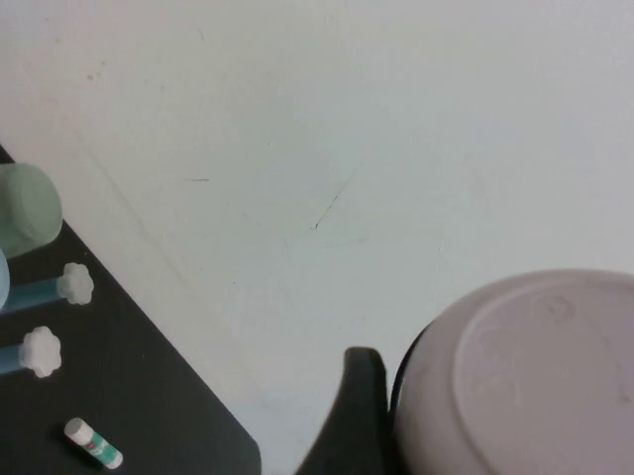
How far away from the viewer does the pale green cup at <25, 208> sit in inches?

12.7 inches

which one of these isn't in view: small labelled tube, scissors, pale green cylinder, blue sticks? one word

scissors

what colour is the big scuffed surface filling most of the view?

off-white

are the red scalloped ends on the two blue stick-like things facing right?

They face right, but the scalloped ends are white, not red.

